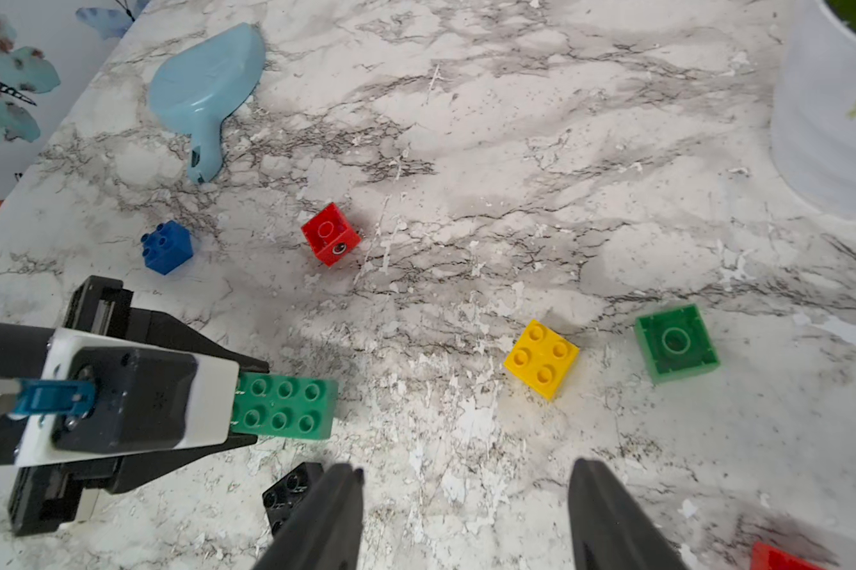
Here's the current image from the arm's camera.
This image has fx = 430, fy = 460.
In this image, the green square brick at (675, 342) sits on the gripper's right.
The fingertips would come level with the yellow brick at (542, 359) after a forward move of thirteen centimetres.
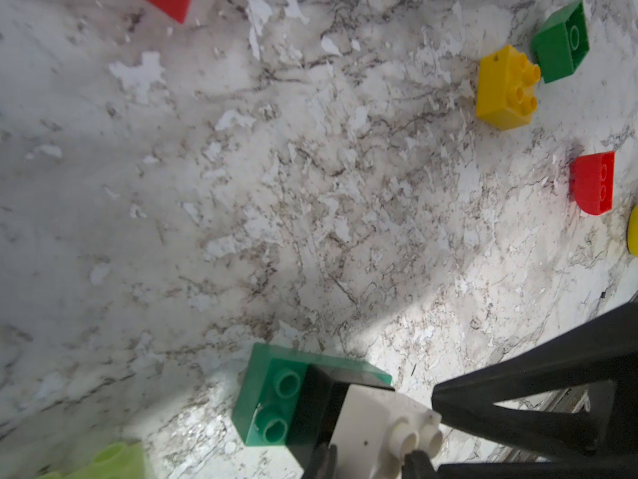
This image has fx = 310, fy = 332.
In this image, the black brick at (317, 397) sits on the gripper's left.
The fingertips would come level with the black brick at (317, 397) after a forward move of two centimetres.
